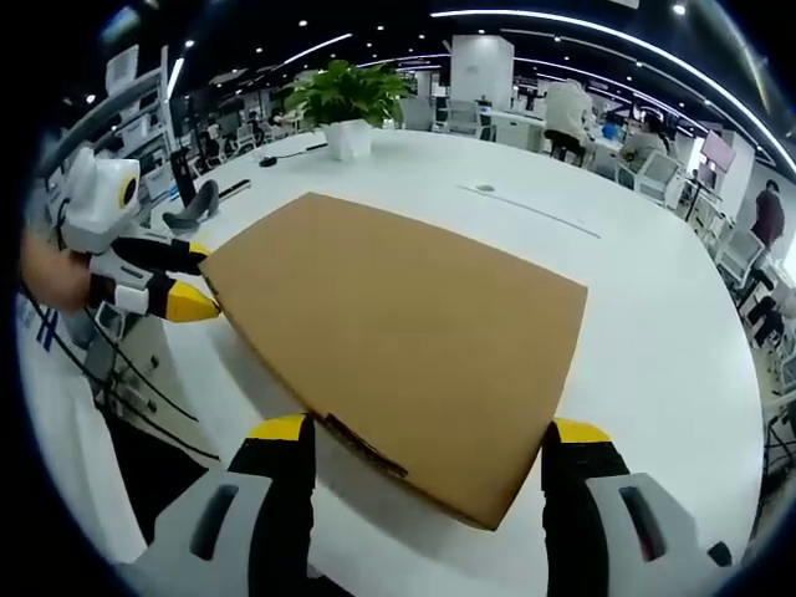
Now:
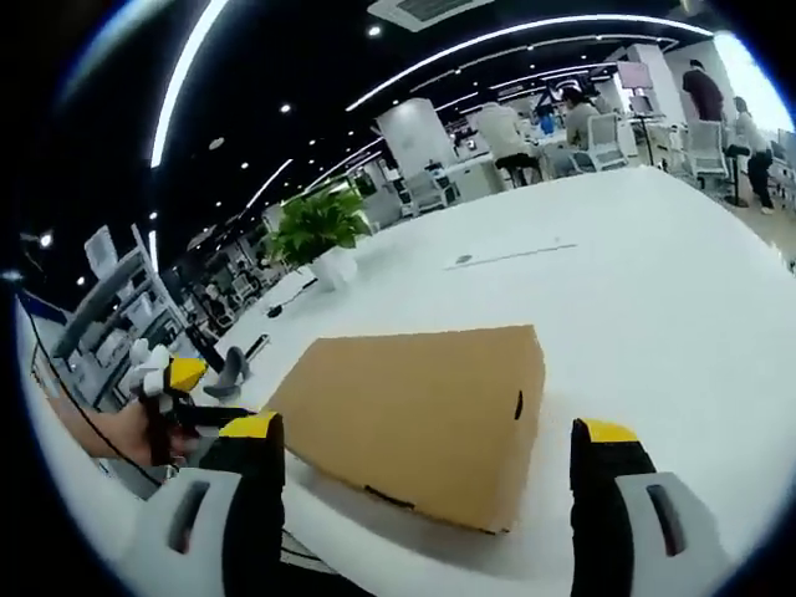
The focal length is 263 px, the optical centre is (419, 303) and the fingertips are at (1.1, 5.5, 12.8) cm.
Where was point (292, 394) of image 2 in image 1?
[256, 244]
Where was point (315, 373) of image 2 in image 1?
[293, 226]
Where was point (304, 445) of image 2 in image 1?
[247, 316]
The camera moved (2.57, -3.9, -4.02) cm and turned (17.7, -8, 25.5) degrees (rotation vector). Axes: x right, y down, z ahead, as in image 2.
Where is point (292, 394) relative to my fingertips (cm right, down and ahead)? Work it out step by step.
In image 1: (256, 244)
Lens distortion: too large to triangulate
Depth ≈ 26.8 cm
Right of the camera ≈ -14.8 cm
Down from the camera ≈ 10.6 cm
From the fingertips = (right, down, depth) − fingertips = (-14.8, 10.6, 26.8) − (1.1, 5.5, 12.8) = (-15.9, 5.1, 14.0) cm
Is that point where the fingertips would close? no
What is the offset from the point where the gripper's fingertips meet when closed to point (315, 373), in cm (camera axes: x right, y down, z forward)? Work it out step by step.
In image 1: (293, 226)
Lens distortion: too large to triangulate
Depth ≈ 28.7 cm
Right of the camera ≈ -12.4 cm
Down from the camera ≈ 8.3 cm
From the fingertips = (right, down, depth) − fingertips = (-12.4, 8.3, 28.7) − (1.1, 5.5, 12.8) = (-13.5, 2.8, 15.9) cm
Is that point where the fingertips would close? no
